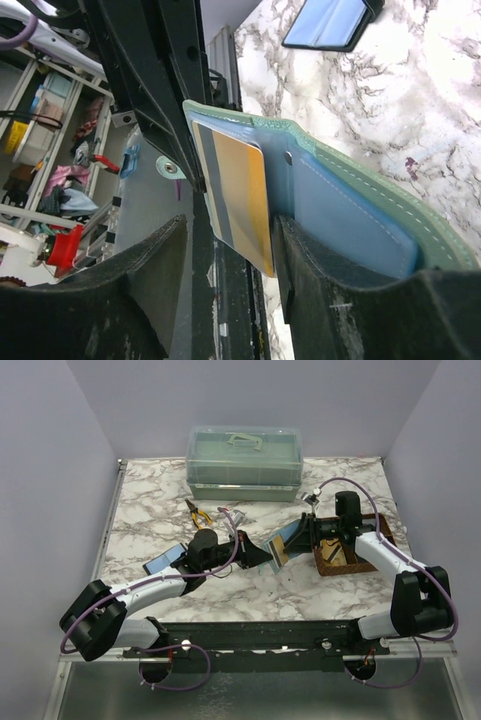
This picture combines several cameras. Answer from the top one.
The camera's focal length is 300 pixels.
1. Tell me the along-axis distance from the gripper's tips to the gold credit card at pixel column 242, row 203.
That'd be 0.9 centimetres.
